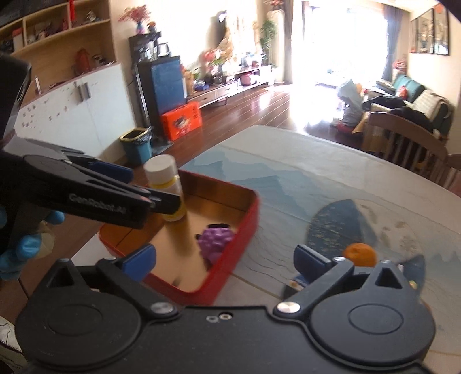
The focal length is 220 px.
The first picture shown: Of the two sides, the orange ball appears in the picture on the right.
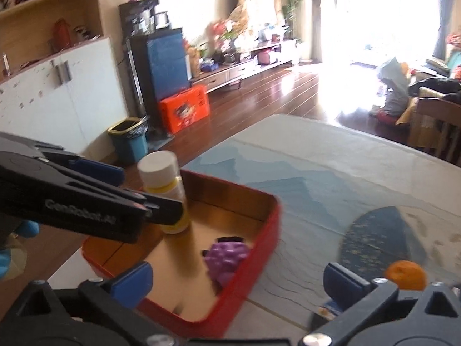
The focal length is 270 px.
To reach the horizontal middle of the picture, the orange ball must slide left.
